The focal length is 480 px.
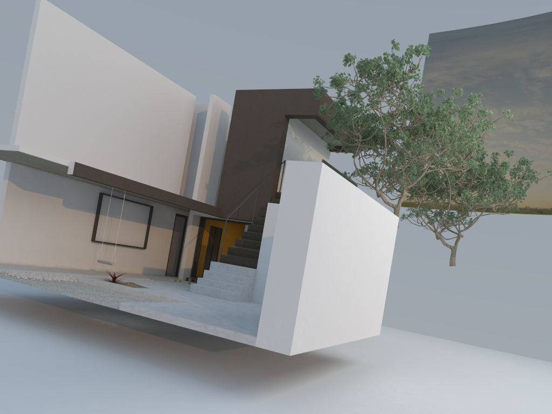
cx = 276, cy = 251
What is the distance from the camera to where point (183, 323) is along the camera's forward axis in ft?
21.2

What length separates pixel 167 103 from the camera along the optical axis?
46.2 ft

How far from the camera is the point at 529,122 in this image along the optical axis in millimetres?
20578

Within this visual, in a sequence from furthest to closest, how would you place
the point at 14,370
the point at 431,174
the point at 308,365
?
the point at 431,174, the point at 308,365, the point at 14,370

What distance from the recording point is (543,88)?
20.4 m

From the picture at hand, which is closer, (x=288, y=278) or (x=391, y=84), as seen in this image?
(x=288, y=278)

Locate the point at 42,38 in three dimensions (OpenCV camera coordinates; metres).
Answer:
(-5.09, -4.66, 10.40)

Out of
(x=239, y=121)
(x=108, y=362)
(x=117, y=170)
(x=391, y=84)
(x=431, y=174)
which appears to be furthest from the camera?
(x=431, y=174)

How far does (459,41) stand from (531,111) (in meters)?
5.31

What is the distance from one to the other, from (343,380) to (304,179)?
361cm

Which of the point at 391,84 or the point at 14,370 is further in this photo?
the point at 391,84

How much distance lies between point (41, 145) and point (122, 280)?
3.59 m

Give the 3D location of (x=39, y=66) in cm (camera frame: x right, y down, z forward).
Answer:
(-518, -406, 1041)

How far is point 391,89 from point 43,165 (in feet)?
24.0

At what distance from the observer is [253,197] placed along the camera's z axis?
13.3 meters

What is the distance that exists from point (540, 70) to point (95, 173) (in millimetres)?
19590

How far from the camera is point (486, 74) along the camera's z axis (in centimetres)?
2211

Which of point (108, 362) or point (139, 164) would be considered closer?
point (108, 362)

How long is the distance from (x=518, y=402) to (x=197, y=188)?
10271 millimetres

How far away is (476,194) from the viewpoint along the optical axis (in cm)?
2171

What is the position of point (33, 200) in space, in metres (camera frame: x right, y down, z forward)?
(-5.47, -1.17, 10.75)

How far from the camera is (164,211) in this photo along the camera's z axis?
14.6m

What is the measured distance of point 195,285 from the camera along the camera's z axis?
10.4 m
